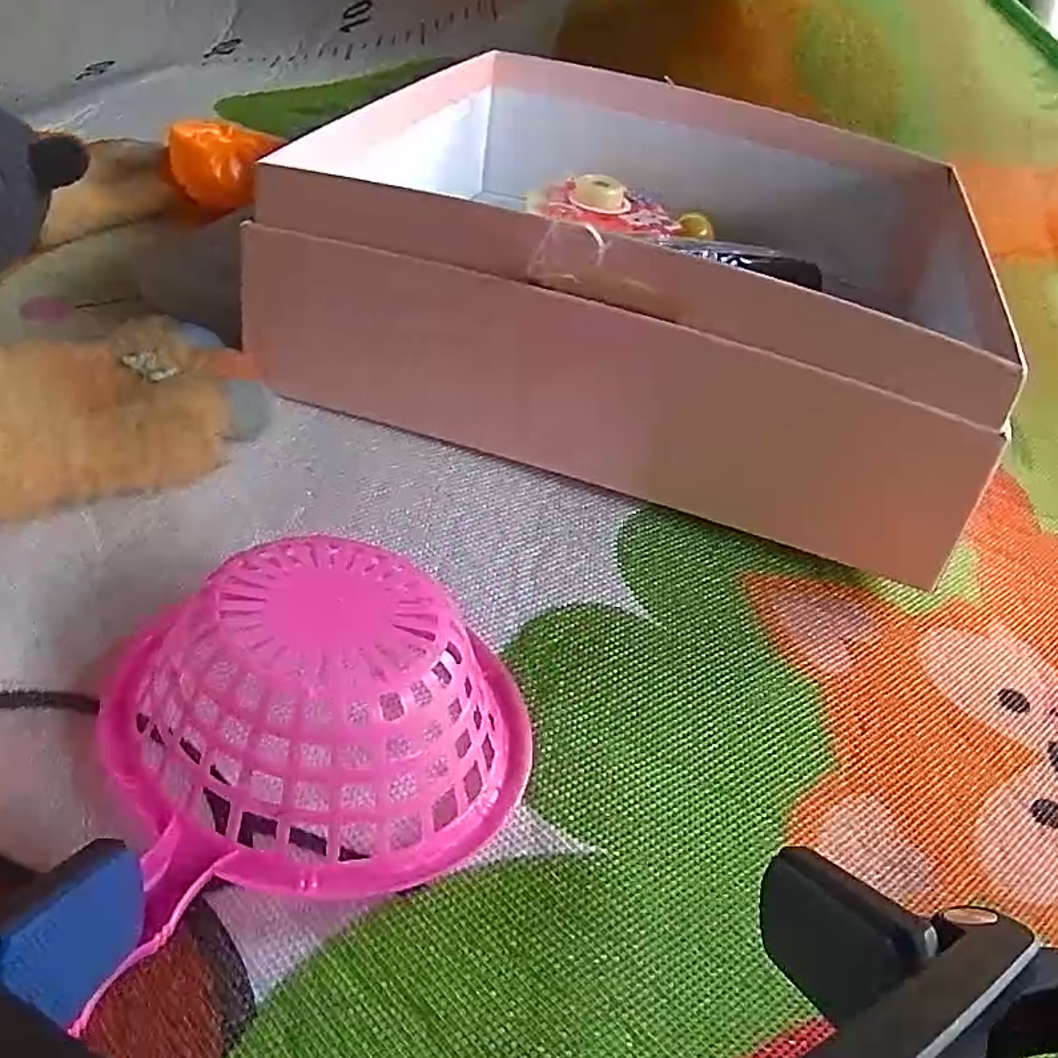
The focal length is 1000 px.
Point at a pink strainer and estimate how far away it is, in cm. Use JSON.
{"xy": [312, 727], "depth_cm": 13.8}
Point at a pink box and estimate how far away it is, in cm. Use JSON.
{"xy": [829, 426], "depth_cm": 21.3}
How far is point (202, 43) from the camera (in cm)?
59.7
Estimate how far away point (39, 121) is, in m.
0.42
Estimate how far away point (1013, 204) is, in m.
0.35
